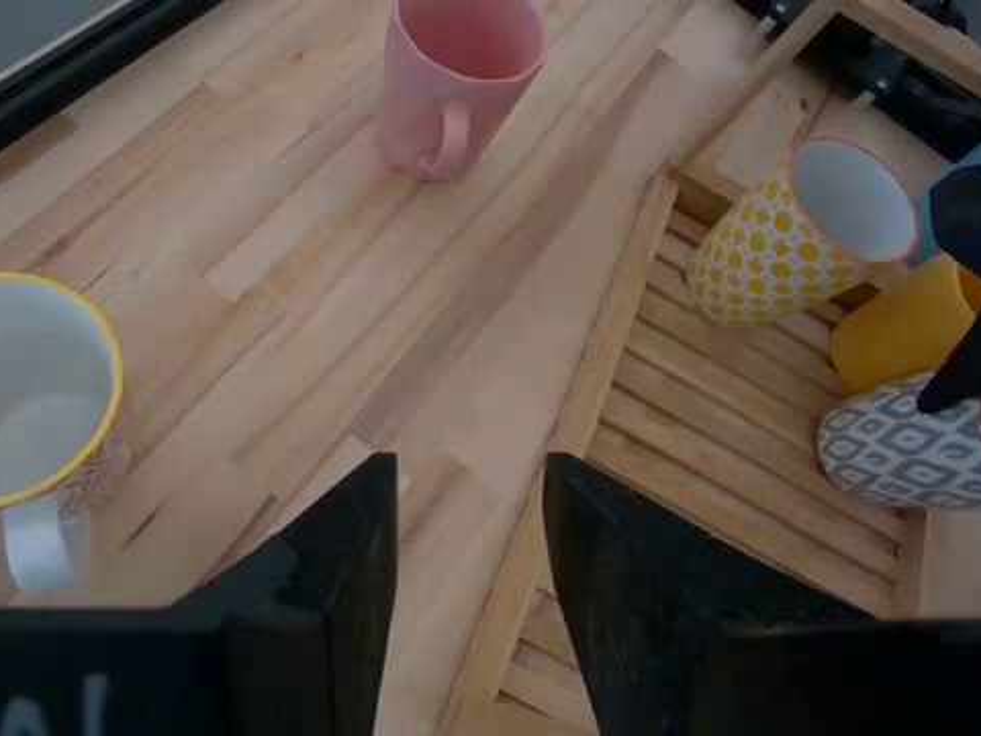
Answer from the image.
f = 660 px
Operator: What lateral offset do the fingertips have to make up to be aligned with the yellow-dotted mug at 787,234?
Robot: About 18.9 centimeters to the right, I think.
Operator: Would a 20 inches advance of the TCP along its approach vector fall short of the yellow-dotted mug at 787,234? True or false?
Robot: false
